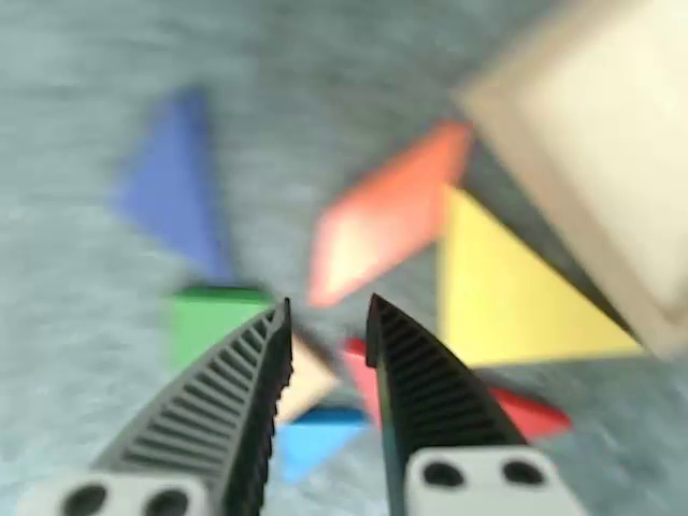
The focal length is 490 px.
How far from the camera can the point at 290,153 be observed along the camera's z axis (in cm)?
14.9

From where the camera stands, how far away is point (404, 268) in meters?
0.166

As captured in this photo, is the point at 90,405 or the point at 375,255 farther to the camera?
the point at 90,405

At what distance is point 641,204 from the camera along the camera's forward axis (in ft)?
0.496

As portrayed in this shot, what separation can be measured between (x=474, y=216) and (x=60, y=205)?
0.448ft

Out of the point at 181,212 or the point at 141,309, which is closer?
the point at 181,212

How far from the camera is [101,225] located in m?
0.168

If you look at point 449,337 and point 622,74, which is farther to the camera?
point 449,337

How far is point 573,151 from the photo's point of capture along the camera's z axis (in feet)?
0.477

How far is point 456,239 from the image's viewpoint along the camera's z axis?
155 mm

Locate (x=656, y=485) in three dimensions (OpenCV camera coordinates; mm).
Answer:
(140, 101, 211)

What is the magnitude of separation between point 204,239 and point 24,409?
124mm

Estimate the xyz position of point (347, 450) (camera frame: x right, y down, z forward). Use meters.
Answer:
(0.006, 0.082, 0.202)

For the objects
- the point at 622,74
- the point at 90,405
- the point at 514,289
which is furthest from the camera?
the point at 90,405

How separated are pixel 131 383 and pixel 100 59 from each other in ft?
0.398

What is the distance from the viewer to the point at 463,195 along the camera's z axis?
0.151 metres

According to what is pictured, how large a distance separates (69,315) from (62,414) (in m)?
0.051

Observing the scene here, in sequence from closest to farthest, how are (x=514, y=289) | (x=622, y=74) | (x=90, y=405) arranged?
(x=622, y=74), (x=514, y=289), (x=90, y=405)

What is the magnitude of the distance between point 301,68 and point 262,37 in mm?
13

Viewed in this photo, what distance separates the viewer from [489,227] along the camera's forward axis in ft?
0.503

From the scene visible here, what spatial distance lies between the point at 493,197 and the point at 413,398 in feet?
0.269

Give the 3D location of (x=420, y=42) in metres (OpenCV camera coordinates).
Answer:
(0.025, -0.059, 0.138)

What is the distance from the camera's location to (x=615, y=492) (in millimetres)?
214
